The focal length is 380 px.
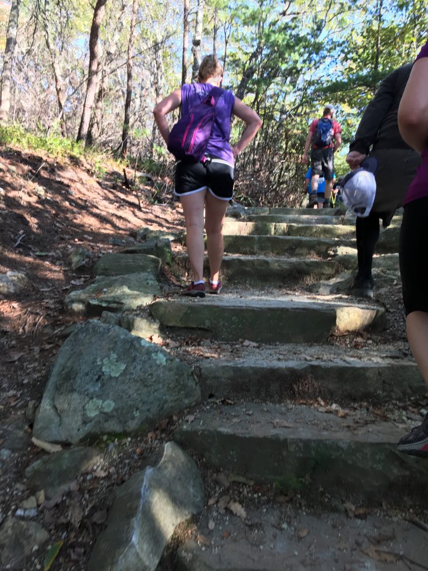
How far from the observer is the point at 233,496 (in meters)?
1.58

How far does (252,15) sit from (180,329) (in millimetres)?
10943

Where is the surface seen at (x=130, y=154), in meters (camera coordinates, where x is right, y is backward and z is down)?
(-1.97, -8.88, -3.07)

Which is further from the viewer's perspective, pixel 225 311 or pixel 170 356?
pixel 225 311

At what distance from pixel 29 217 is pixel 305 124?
8.82m

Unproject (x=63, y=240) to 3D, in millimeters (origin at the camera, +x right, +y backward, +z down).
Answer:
(-1700, -4258, -506)

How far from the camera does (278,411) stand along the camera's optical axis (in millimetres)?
1897

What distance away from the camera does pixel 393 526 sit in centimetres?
144

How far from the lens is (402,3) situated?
463 inches

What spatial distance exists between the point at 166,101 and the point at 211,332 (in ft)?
5.98

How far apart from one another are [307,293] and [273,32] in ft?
29.2

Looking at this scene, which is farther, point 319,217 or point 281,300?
point 319,217

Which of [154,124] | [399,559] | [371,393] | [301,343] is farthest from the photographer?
[154,124]

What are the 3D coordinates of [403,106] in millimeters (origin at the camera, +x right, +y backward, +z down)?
(616, -1227, -580)

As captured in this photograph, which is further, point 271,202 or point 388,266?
point 271,202

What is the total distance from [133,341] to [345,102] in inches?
551

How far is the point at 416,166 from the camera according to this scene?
97.2 inches

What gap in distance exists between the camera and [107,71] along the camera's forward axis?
29.4ft

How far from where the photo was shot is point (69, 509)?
4.82 ft

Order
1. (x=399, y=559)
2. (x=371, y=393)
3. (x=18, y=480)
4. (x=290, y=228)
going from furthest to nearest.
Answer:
(x=290, y=228)
(x=371, y=393)
(x=18, y=480)
(x=399, y=559)

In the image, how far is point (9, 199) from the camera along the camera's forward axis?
4.34m

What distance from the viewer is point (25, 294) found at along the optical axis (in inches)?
117

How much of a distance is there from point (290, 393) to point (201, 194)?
1.68 m
